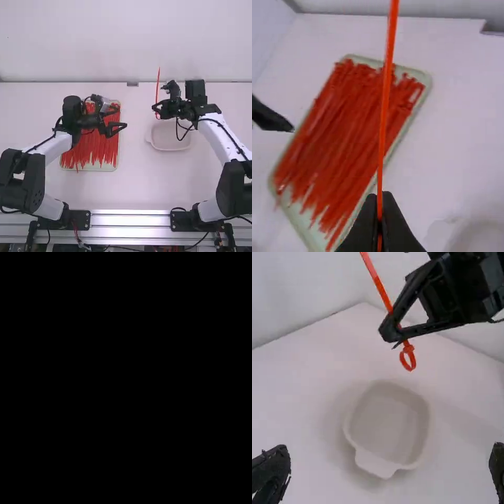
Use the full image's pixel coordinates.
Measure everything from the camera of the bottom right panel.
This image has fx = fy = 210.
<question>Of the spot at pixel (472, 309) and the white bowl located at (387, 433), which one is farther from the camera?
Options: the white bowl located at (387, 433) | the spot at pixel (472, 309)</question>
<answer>the white bowl located at (387, 433)</answer>
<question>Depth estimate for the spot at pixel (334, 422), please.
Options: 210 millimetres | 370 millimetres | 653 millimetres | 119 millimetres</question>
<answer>370 millimetres</answer>
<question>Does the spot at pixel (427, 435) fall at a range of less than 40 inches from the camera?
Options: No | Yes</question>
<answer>Yes</answer>
